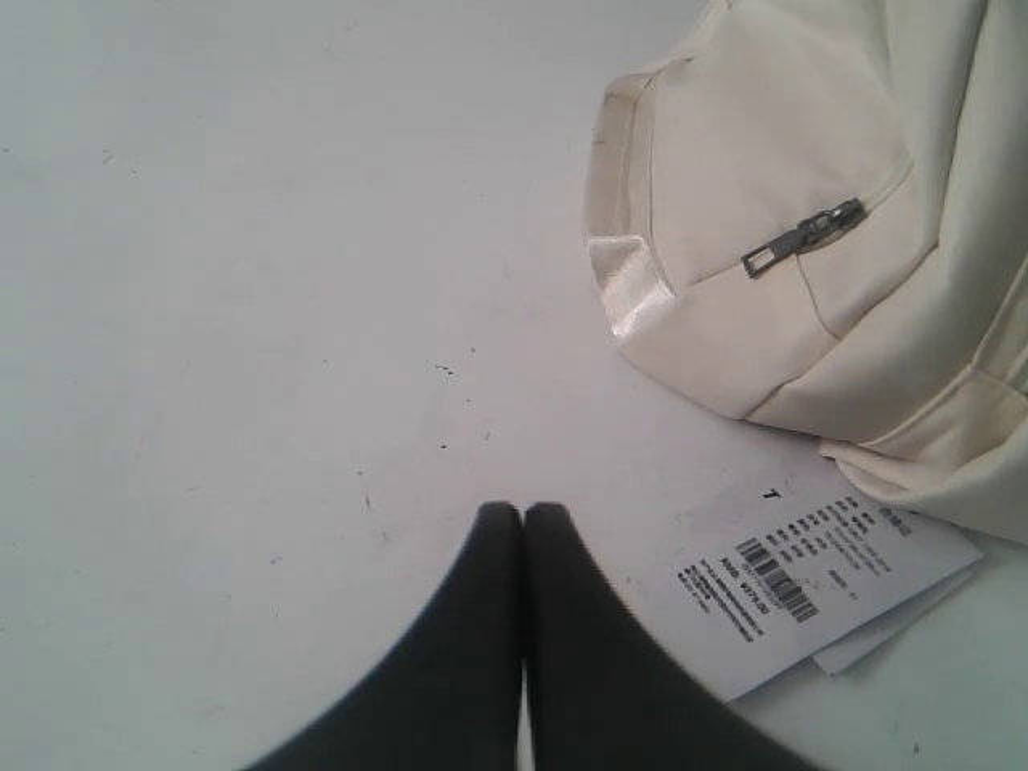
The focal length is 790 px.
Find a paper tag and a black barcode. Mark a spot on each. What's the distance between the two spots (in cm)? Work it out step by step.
Paper tag: at (791, 561), depth ≈ 25.5 cm
Black barcode: at (758, 558), depth ≈ 25.6 cm
Gap across the image ≈ 1.0 cm
Depth gap = 25.6 − 25.5 = 0.1 cm
Distance = √(gap across the image² + depth gap²) = √(1.0² + 0.1²) = 1.0 cm
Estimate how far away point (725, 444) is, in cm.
29.2
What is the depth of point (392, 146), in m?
0.45
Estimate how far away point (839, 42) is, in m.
0.27
